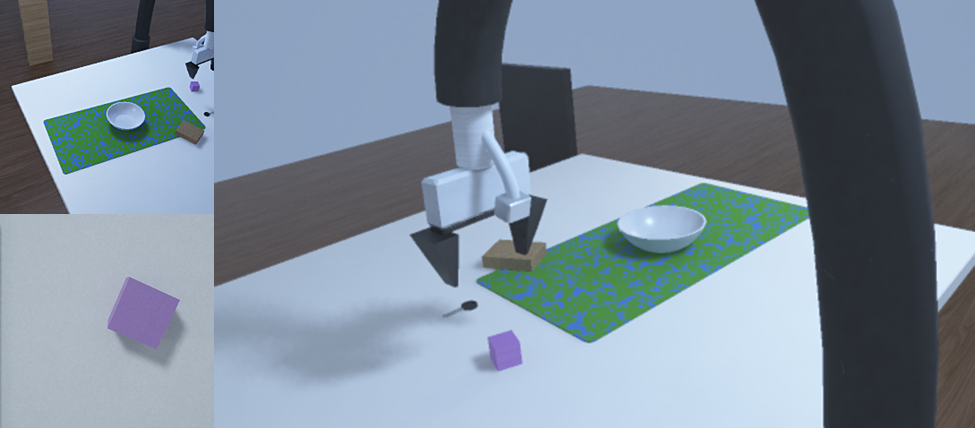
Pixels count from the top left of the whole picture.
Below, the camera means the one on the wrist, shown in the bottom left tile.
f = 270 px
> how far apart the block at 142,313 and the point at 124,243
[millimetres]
~49 mm.
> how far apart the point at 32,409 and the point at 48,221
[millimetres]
~121 mm.
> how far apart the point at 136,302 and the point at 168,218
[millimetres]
~60 mm.
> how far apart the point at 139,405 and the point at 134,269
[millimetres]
~91 mm.
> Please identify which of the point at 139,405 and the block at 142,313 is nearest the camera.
The block at 142,313.
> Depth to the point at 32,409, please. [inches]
~7.4 in.
